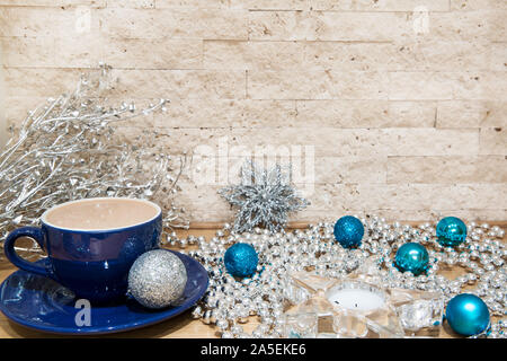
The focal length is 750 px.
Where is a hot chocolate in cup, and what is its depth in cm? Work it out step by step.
Location: (91, 244)
Opposite edges: (11, 262), (161, 228)
Apparent size = sqrt((161 - 11)^2 + (262 - 228)^2) = 154 px
Physical size ≈ 10.7 cm
Depth = focal length * physical size / apparent size = 750 * 10.7 / 154 = 52.1 cm
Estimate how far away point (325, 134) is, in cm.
71.8
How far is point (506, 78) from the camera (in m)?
0.713
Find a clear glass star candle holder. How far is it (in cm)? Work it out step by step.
Location: (357, 308)
Opposite edges: (287, 302), (442, 315)
Apparent size = sqrt((442 - 287)^2 + (315 - 302)^2) = 156 px
Physical size ≈ 10.6 cm
Depth = focal length * physical size / apparent size = 750 * 10.6 / 156 = 51.0 cm
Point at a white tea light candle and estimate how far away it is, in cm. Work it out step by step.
Location: (356, 298)
Opposite edges: (328, 295), (384, 300)
Apparent size = sqrt((384 - 328)^2 + (300 - 295)^2) = 56 px
Physical size ≈ 4.0 cm
Depth = focal length * physical size / apparent size = 750 * 4.0 / 56 = 53.6 cm
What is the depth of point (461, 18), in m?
0.696
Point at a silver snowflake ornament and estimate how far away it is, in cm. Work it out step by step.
Location: (263, 199)
Opposite edges: (219, 193), (309, 203)
Apparent size = sqrt((309 - 219)^2 + (203 - 193)^2) = 91 px
Physical size ≈ 8.6 cm
Depth = focal length * physical size / apparent size = 750 * 8.6 / 91 = 70.9 cm
